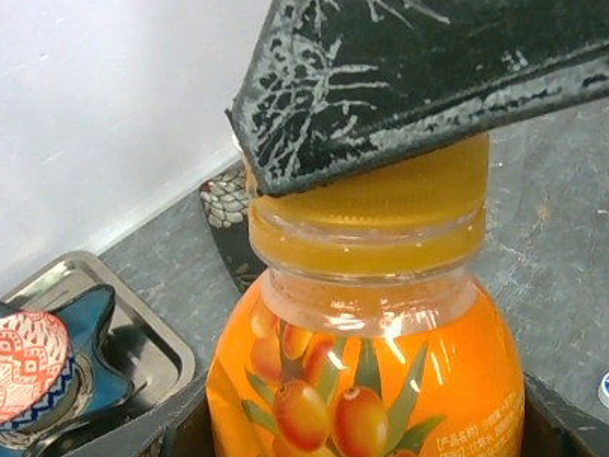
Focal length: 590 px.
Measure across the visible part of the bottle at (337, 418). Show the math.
Physical size ≈ 5.5 cm
Edge pixels: (214, 436), (521, 392)
Apparent size = sqrt((521 - 214)^2 + (436 - 392)^2) = 310 px
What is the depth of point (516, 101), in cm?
6.1
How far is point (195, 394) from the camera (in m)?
0.11
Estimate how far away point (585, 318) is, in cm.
52.5
